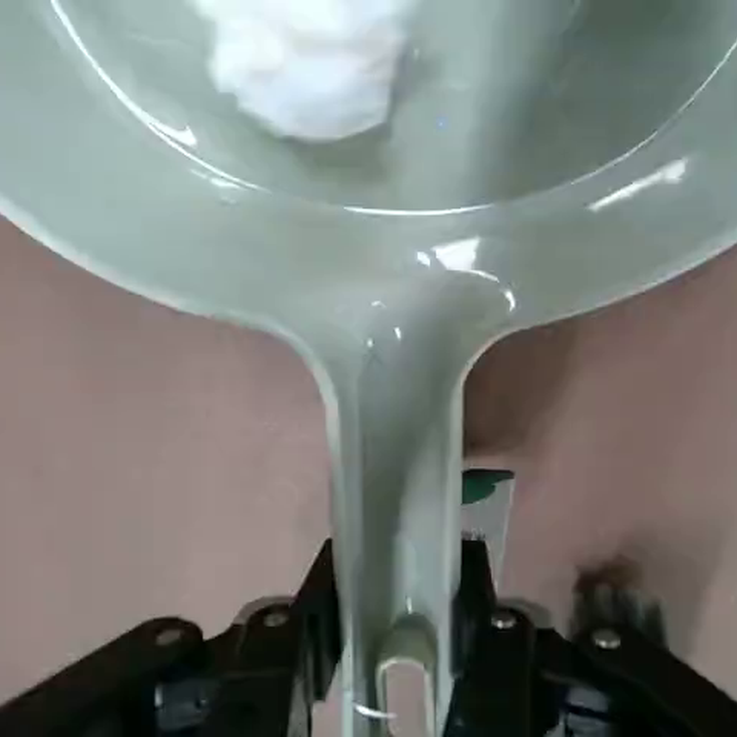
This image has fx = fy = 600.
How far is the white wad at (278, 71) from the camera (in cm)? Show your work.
Real size ≈ 5.0 cm
Opposite edges: (209, 71), (396, 71)
Size in pixels = 396 - 209 = 187 px
Depth = focal length × real size / size in pixels = 600 × 5.0 / 187 = 16.0 cm
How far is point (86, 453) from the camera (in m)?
0.22
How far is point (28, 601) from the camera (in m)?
0.25
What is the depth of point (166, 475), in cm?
21.9
